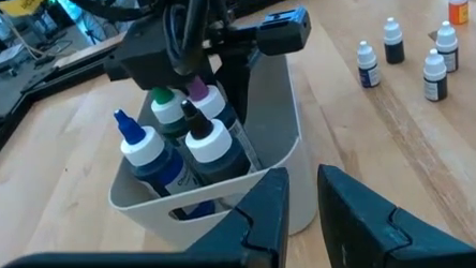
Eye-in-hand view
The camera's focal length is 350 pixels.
fingers to the tray at (276,149) forward along the tool axis (centimeters): 21.0
